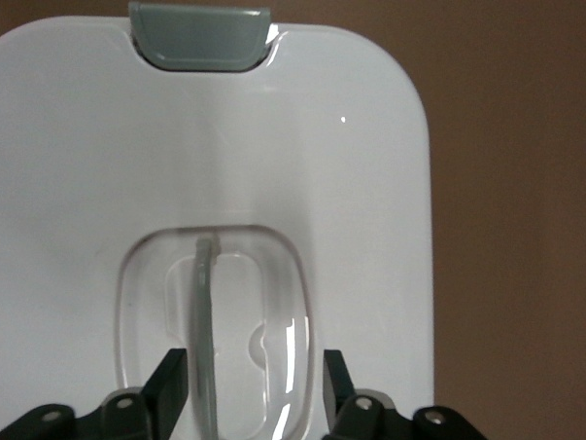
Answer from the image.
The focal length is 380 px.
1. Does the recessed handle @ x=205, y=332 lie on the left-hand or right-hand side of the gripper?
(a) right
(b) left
b
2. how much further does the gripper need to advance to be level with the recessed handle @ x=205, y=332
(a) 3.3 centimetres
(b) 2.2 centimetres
b
